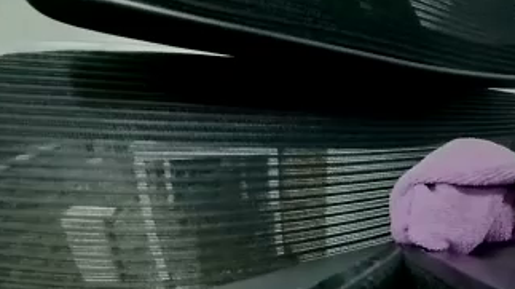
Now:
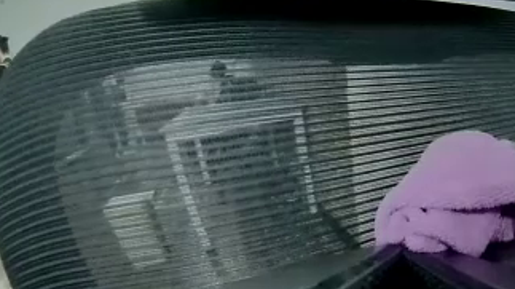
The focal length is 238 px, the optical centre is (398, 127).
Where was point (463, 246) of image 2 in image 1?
moved
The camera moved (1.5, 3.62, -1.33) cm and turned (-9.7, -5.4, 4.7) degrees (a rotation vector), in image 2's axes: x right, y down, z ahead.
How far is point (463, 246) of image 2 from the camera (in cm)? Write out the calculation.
In image 1: it moved, so can't triangulate
Depth by eye ≈ 9.8 cm
